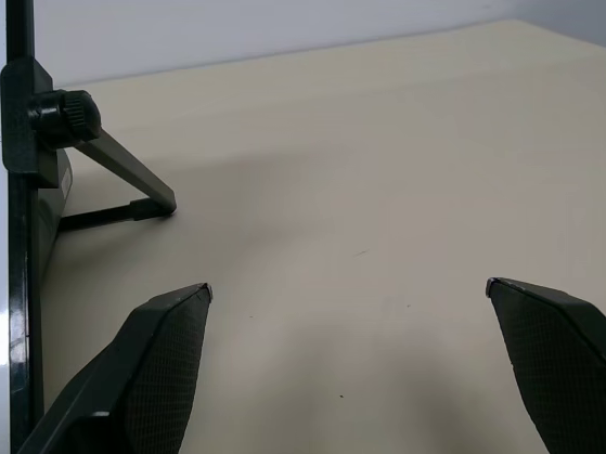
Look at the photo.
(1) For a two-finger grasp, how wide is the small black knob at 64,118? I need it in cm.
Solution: 1.7 centimetres
